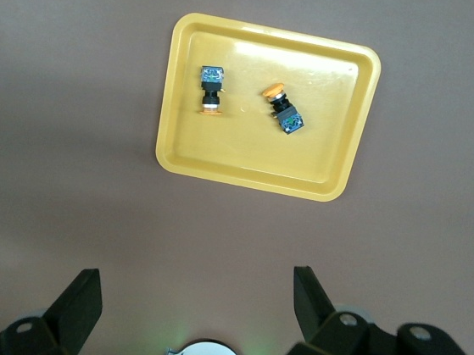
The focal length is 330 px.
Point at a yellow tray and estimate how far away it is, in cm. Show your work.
Location: (240, 146)
Opposite edges: (164, 88), (362, 128)
Size in the image = sqrt((362 - 164)^2 + (128 - 88)^2) = 202 px
Physical size ≈ 33.2 cm
Depth = focal length * physical size / size in the image = 330 * 33.2 / 202 = 54.2 cm
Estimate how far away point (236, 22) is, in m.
0.506
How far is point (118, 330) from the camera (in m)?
0.689
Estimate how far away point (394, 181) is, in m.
0.577
